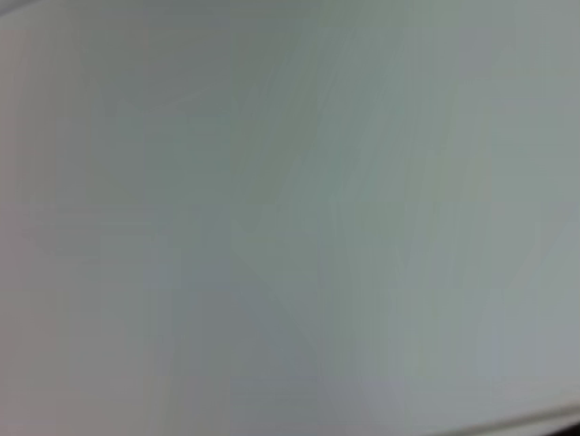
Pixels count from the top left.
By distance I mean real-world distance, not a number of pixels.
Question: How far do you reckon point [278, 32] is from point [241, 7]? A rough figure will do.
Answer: Point [241, 7] lies at a distance from point [278, 32] of about 7 centimeters.

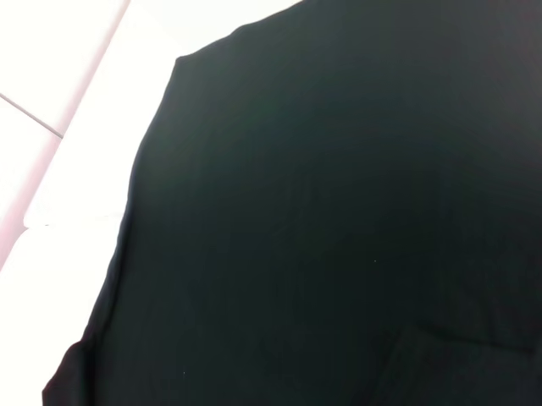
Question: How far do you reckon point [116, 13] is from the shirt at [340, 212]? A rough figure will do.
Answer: The shirt at [340, 212] lies at a distance from point [116, 13] of about 81 centimeters.

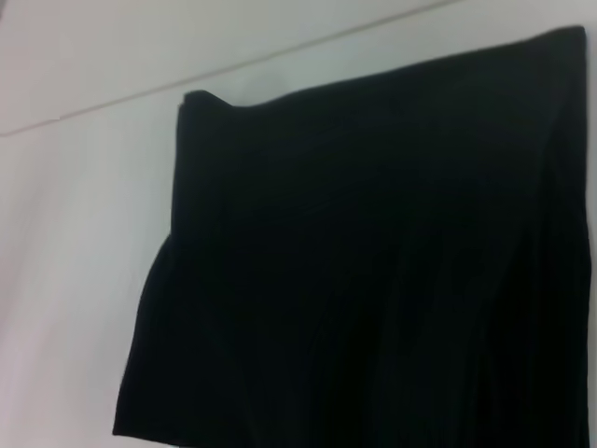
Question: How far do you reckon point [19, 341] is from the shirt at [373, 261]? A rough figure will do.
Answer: The shirt at [373, 261] lies at a distance from point [19, 341] of about 35 centimeters.

